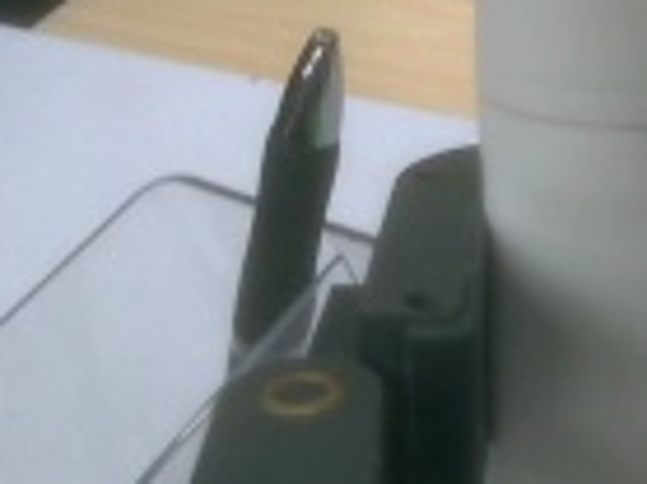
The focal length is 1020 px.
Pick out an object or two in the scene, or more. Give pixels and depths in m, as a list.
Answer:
- white tube (621,72): 0.075 m

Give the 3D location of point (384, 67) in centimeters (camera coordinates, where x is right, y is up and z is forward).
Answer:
(2.6, 7.3, 42.0)

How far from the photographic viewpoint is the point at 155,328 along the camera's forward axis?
195mm

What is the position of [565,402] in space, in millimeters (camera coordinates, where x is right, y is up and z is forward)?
(21, -14, 87)

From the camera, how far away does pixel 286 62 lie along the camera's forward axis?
0.446 meters

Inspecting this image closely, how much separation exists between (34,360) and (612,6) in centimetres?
13.5

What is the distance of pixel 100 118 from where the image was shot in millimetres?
421

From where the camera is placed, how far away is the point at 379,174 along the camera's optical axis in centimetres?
33.9

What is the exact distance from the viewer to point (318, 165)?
15.2 centimetres

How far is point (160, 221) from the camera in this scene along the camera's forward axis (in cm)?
19.3

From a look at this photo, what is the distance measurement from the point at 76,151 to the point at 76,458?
239mm

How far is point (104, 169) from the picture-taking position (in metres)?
0.395

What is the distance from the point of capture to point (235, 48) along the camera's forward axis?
0.468 meters
